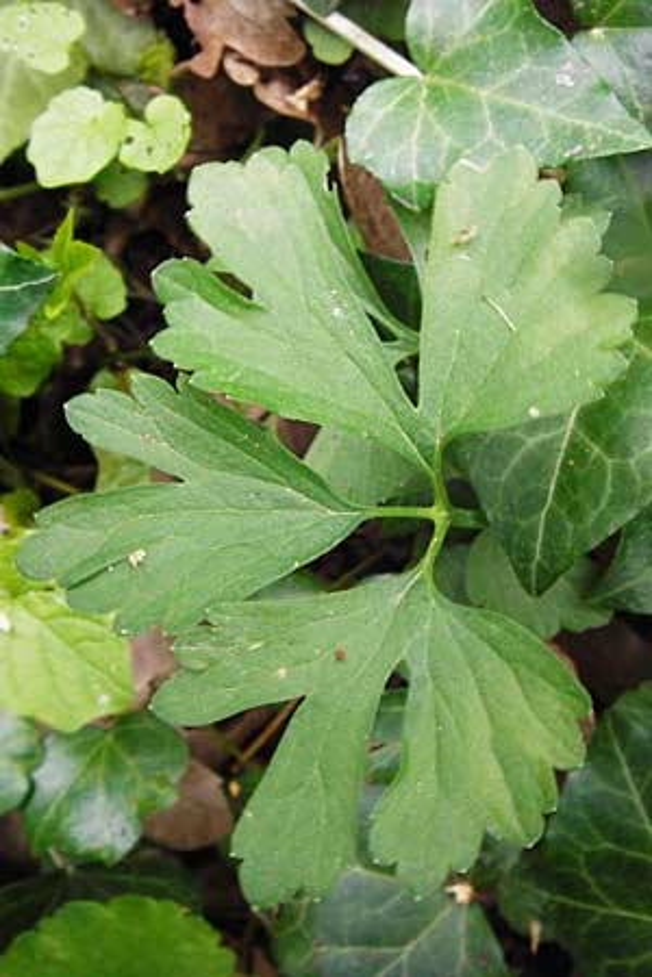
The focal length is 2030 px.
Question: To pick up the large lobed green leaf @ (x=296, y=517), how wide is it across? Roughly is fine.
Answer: 67 mm

